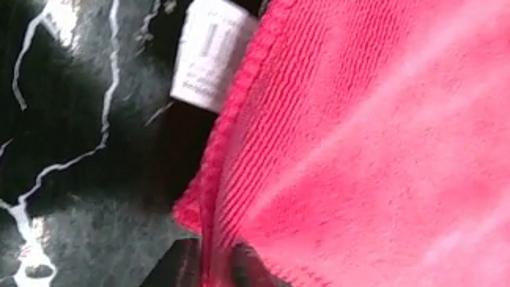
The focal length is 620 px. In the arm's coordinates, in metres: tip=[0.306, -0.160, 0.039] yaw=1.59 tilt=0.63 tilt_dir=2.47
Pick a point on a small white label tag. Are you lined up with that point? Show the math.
Small white label tag: at (218, 30)
Going straight down, the gripper lands at: (181, 224)
Error right in the picture ≈ 0.013 m
Error up in the picture ≈ 0.051 m
Picture right, in the arm's axes = (cos(yaw), sin(yaw)) = (cos(1.59), sin(1.59)) = (-0.019, 1.000)
Picture up, in the arm's axes = (-sin(yaw), cos(yaw)) = (-1.000, -0.019)
Move = error right * picture right + error up * picture up = 0.013 * (-0.019, 1.000) + 0.051 * (-1.000, -0.019) = (-0.051, 0.012) m
Target = tip + move = (0.306, -0.160) + (-0.051, 0.012) = (0.255, -0.148) m
Distance to move = sqrt((-0.051)^2 + 0.012^2) = 0.052 m
Lined up (within 0.02 m)? 0.052 >= 0.02, so no
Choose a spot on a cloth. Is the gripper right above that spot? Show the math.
Cloth: at (466, 145)
Going straight down, the gripper lands at: (181, 224)
Error right in the picture ≈ 0.101 m
Error up in the picture ≈ 0.010 m
Picture right, in the arm's axes = (cos(yaw), sin(yaw)) = (cos(1.59), sin(1.59)) = (-0.019, 1.000)
Picture up, in the arm's axes = (-sin(yaw), cos(yaw)) = (-1.000, -0.019)
Move = error right * picture right + error up * picture up = 0.101 * (-0.019, 1.000) + 0.010 * (-1.000, -0.019) = (-0.012, 0.101) m
Target = tip + move = (0.306, -0.160) + (-0.012, 0.101) = (0.294, -0.059) m
Distance to move = sqrt((-0.012)^2 + 0.101^2) = 0.102 m
Lined up (within 0.02 m)? 0.102 >= 0.02, so no
